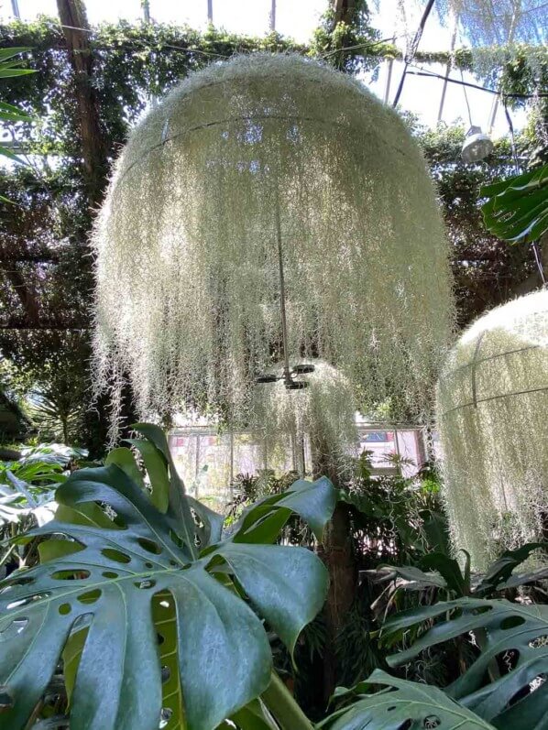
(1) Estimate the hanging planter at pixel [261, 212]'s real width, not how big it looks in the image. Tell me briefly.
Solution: Around 1.52 m, I'd say.
